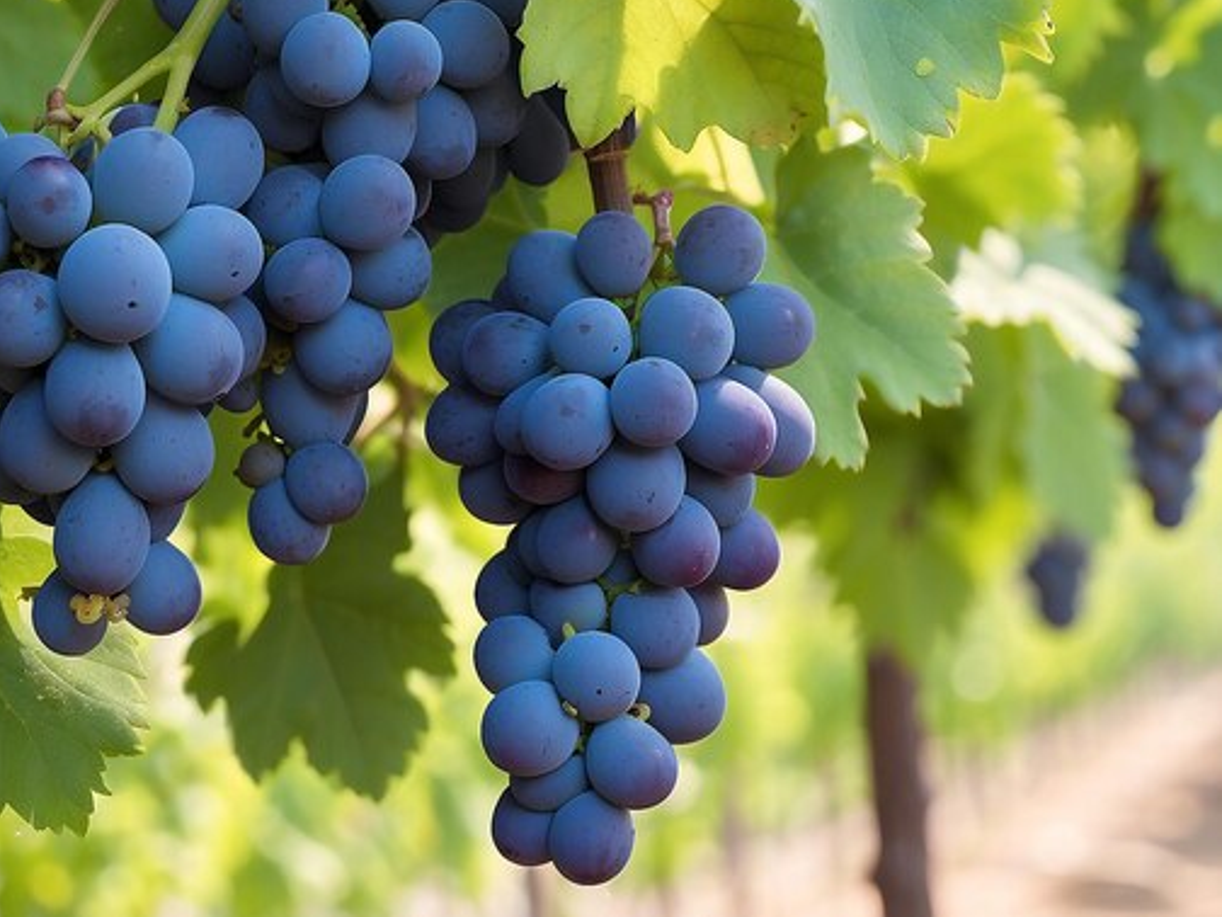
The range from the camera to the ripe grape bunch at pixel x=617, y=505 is 21.7in.
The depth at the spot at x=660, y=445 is 21.6in.
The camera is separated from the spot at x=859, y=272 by 27.3in.
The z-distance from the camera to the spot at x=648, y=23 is 23.4in.
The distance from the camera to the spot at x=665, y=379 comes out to 21.5in.
